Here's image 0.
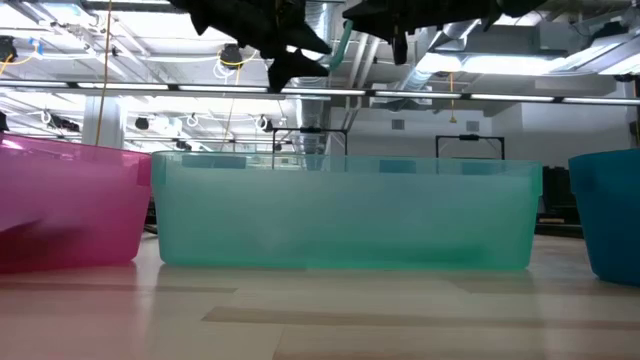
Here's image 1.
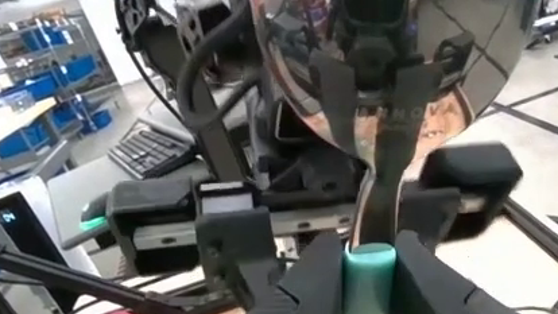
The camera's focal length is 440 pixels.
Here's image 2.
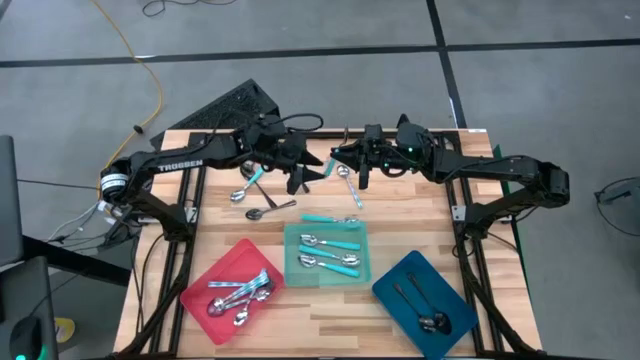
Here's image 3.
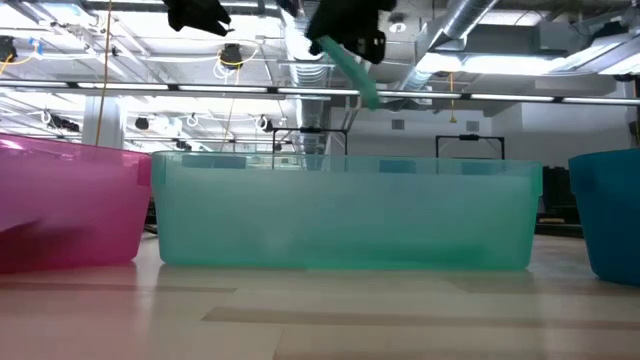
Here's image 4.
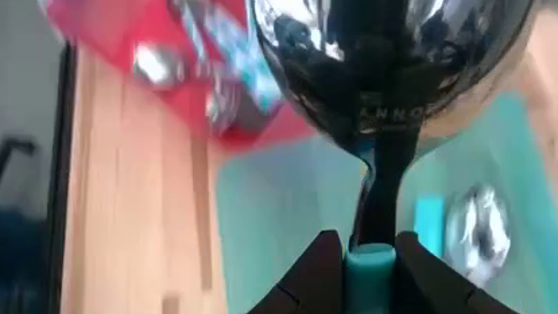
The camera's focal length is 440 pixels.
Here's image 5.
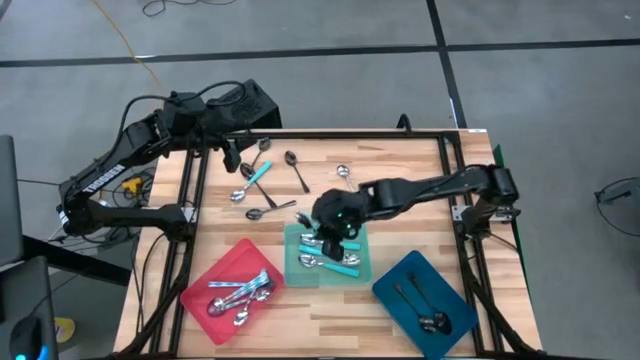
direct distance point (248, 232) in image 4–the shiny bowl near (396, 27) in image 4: 0.27 m
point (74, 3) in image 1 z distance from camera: 4.85 m
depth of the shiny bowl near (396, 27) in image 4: 0.08 m
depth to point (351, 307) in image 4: 0.09 m
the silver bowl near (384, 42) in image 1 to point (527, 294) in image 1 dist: 0.51 m
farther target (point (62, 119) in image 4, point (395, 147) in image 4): point (62, 119) in image 4
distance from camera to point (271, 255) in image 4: 0.32 m
